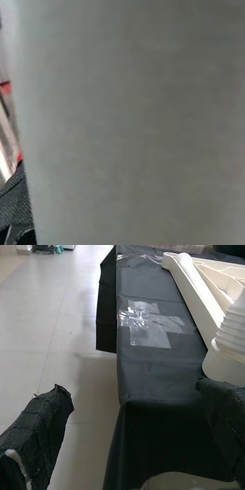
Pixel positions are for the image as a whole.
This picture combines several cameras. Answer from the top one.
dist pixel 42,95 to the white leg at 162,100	1.9 cm
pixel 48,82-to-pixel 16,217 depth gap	2.3 cm
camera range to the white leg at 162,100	4.7 cm
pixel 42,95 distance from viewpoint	5.1 cm
